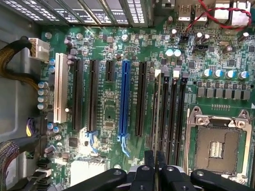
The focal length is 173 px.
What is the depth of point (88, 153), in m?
0.225
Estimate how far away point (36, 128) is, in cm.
20.5
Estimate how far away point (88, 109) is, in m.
0.209
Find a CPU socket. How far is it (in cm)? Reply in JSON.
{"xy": [217, 145], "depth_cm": 20.8}
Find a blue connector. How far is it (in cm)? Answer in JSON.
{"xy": [125, 97], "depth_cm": 20.4}
